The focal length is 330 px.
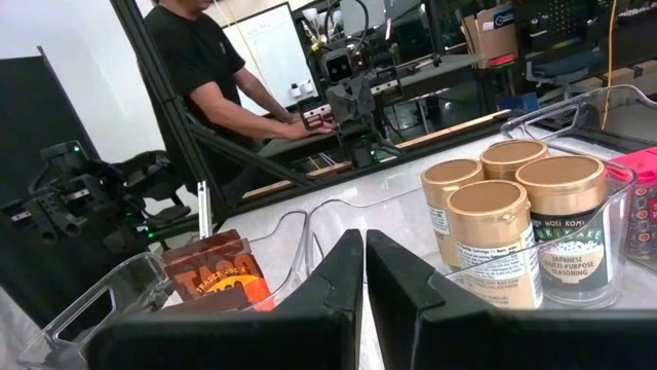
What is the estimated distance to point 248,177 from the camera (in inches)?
33.96

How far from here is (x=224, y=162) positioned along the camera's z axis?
2.679 ft

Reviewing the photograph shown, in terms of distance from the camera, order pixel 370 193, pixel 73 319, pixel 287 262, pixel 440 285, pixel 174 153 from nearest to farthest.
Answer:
pixel 440 285
pixel 73 319
pixel 287 262
pixel 370 193
pixel 174 153

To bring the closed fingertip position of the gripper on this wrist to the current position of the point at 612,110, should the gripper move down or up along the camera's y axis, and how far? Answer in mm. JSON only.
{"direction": "up", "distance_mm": 152}

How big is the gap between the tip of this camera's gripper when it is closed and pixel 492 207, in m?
0.166

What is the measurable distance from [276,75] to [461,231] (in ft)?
7.299

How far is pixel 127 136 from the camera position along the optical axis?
246.7 cm

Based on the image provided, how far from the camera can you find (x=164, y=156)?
0.801 m

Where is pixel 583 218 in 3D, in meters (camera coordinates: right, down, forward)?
(0.182, 0.024, 0.239)

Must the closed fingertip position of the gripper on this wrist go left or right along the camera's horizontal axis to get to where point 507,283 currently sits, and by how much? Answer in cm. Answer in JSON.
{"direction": "right", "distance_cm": 12.2}

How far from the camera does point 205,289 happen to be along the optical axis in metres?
0.305

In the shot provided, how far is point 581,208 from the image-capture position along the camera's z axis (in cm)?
23.6

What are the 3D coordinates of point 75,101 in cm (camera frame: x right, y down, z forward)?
(-174.8, -56.8, 223.0)

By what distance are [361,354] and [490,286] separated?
128 mm

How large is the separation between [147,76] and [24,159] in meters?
1.441

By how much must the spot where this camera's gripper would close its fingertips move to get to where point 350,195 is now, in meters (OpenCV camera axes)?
(0.025, 0.003, 0.568)

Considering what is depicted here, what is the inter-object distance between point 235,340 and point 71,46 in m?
2.938

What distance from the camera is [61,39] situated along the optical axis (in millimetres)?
2161

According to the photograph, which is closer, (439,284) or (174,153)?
(439,284)

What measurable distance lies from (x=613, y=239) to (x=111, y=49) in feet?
9.717

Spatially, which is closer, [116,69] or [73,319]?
[73,319]

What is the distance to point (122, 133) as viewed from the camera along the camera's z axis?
2439mm

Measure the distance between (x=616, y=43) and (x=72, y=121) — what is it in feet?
12.066

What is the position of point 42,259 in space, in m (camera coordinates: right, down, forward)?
(-1.294, 0.330, 1.463)

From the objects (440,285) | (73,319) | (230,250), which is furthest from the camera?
(73,319)

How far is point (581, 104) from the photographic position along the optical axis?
0.598m

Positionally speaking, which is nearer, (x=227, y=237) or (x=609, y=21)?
(x=227, y=237)
